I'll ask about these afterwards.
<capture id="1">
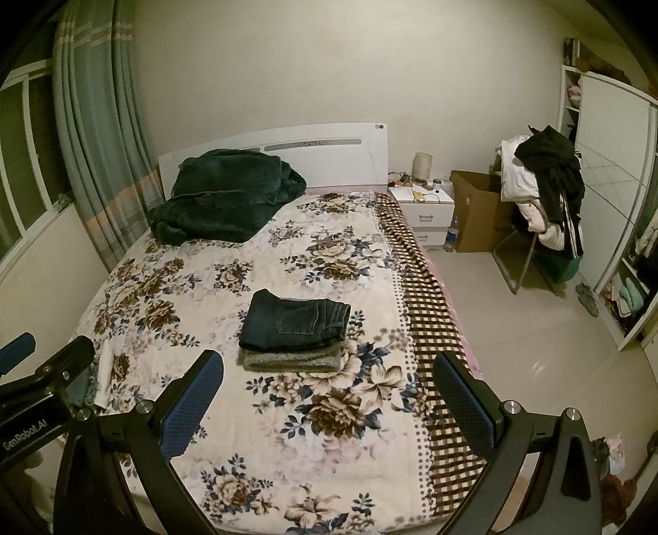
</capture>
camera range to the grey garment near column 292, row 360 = 572mm
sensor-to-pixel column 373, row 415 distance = 465mm
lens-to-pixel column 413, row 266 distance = 827mm
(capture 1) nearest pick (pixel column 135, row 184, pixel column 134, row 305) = pixel column 134, row 305
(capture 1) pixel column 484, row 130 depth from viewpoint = 1288mm
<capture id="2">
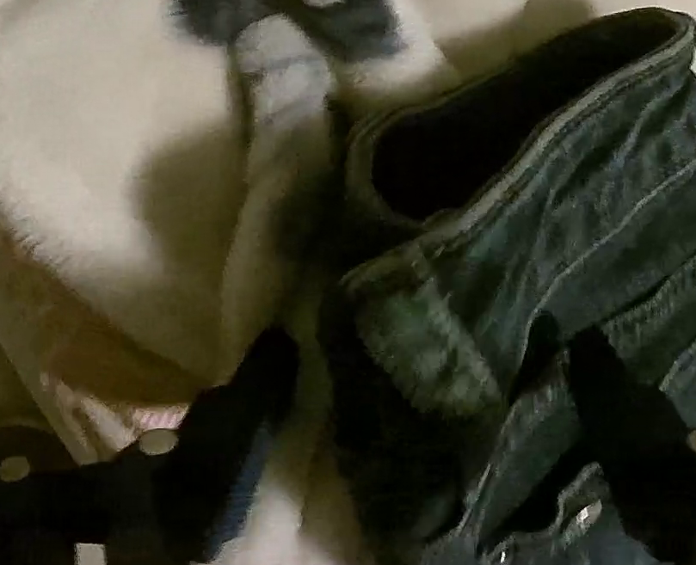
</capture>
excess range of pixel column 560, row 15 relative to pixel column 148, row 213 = 32mm
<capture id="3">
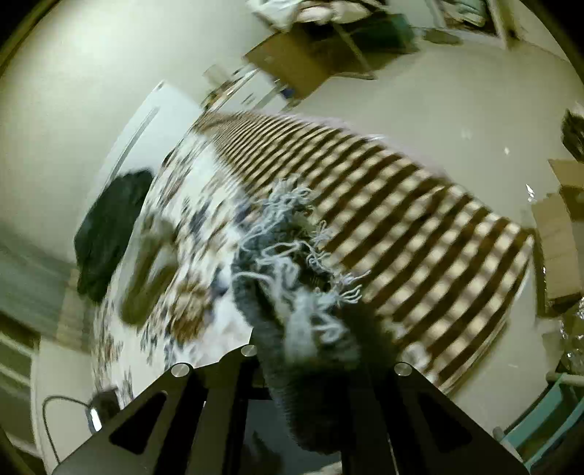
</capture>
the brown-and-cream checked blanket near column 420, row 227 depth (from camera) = 214mm
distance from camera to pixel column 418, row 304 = 192mm
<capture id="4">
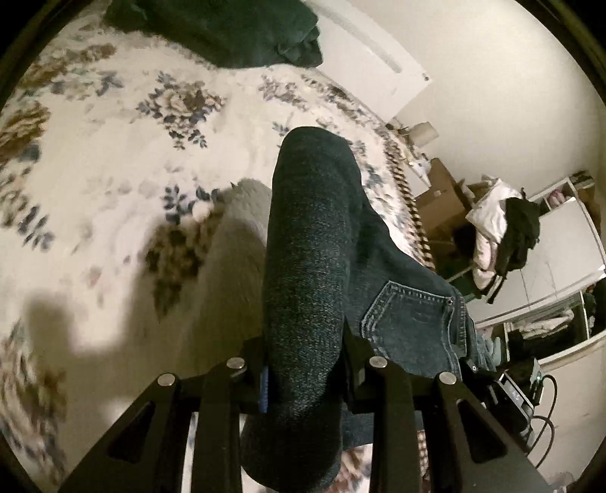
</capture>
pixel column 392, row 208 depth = 658mm
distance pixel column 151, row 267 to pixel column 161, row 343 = 86mm
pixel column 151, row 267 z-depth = 224mm
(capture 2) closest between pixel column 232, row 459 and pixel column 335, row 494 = pixel column 232, row 459
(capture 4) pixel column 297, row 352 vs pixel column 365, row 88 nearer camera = pixel column 297, row 352
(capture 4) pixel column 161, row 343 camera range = 201mm
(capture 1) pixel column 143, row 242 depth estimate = 1060mm
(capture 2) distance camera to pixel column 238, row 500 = 78mm
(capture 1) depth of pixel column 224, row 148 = 1322mm
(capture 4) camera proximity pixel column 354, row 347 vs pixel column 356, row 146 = pixel column 354, row 347
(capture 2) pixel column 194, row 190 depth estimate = 96mm
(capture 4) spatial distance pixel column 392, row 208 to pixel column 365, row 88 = 709mm
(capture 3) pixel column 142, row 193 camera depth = 1328mm
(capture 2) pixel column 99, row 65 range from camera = 82mm
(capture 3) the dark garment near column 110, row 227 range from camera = 1134mm
